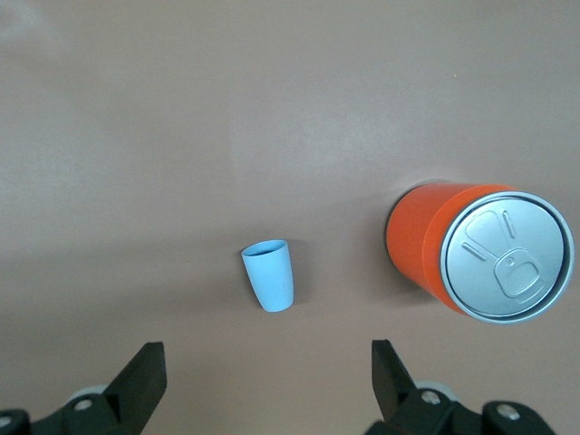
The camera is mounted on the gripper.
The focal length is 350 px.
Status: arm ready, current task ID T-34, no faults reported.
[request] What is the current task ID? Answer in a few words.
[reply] T-34
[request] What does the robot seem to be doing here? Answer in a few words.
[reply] Approaching objects on a surface
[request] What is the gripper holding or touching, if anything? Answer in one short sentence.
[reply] The gripper doesn't appear to be holding or touching anything.
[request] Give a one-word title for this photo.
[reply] Tabletop
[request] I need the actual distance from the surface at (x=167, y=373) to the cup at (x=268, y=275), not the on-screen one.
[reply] About 28.7 centimetres
